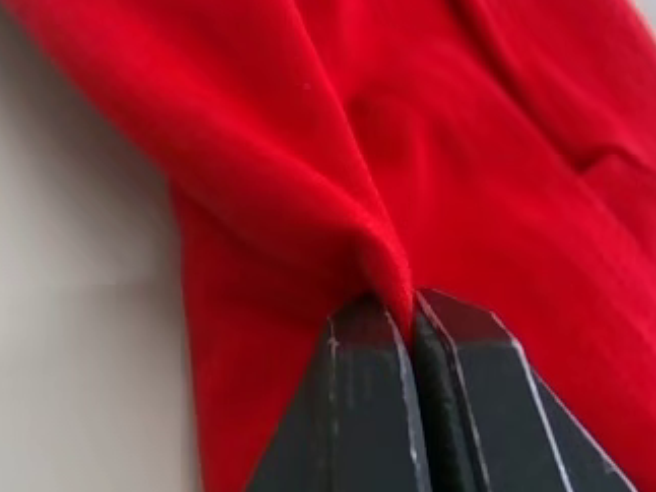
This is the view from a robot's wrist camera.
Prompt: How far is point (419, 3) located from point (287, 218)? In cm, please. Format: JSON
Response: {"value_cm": 9.9}

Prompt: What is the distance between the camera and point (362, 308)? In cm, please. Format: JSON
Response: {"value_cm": 8.2}

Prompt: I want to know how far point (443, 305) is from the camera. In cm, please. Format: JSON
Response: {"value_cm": 8.3}

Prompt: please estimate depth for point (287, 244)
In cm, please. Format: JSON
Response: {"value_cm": 9.6}

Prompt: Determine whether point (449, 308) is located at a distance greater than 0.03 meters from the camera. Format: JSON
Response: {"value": true}

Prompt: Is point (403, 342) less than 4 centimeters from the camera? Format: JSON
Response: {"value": false}

